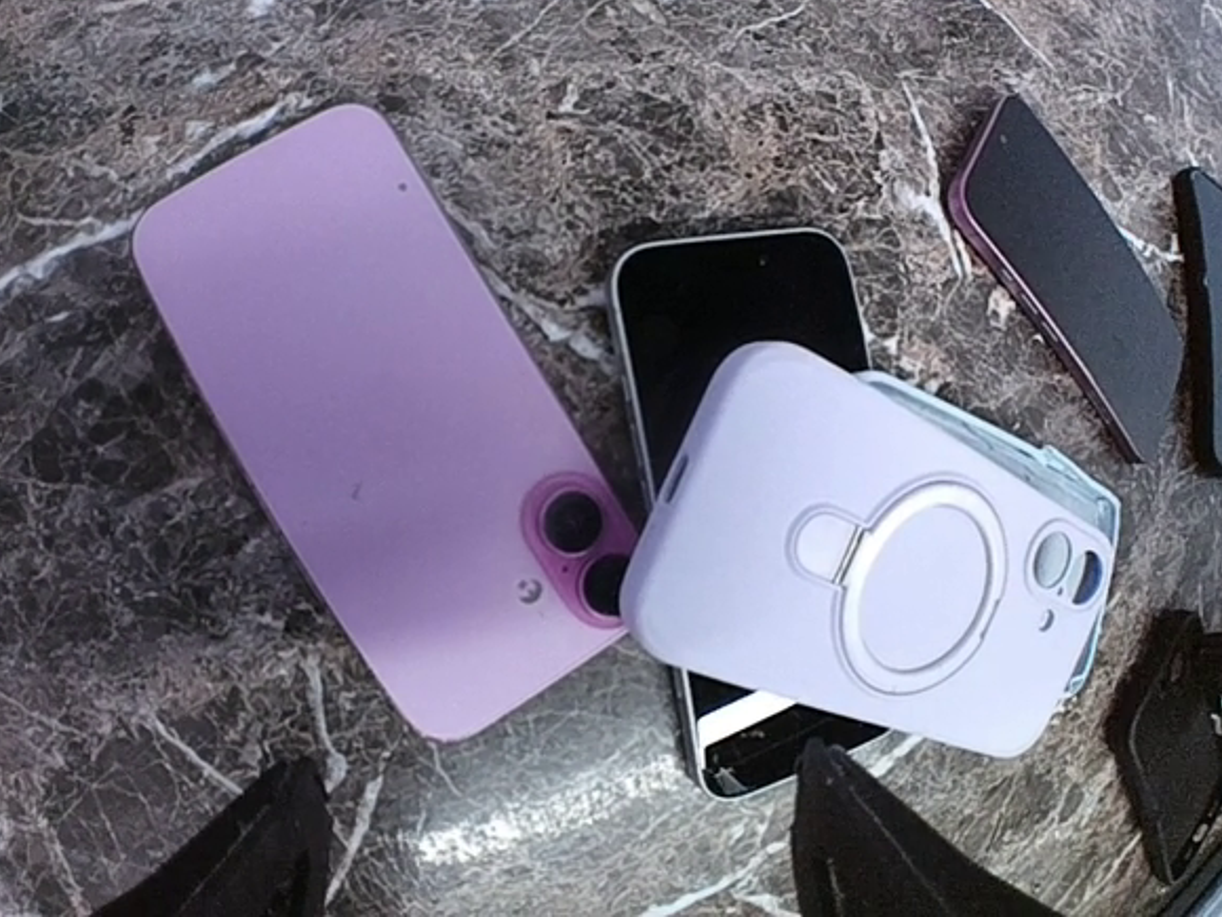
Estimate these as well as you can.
> What's the grasp width for the pink phone @ (432, 490)?
about 2.7 inches
> What's the distance from my viewpoint to the lilac case @ (837, 559)?
about 6.1 inches
